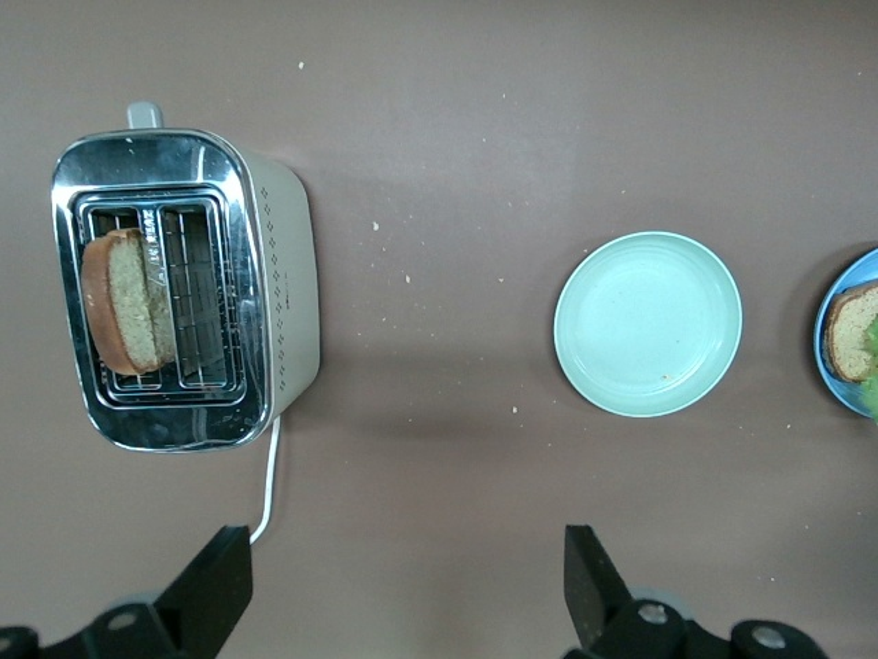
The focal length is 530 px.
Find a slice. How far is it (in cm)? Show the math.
Location: (126, 302)
Edge pixels: (113, 231), (138, 373)
Size in pixels = √((138 − 113)² + (373 − 231)²) = 144 px
Actual size ≈ 10.2 cm
Depth = focal length × actual size / size in pixels = 530 × 10.2 / 144 = 37.5 cm
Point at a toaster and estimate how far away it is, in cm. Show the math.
Location: (221, 216)
Edge pixels: (171, 129), (210, 448)
Size in pixels = √((210 − 171)² + (448 − 129)²) = 321 px
Actual size ≈ 24.1 cm
Depth = focal length × actual size / size in pixels = 530 × 24.1 / 321 = 39.8 cm
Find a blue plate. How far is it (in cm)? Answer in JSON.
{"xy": [848, 280], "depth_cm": 55.8}
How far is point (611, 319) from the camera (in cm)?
57.5
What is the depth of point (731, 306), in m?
0.561
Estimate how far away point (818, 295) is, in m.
0.575
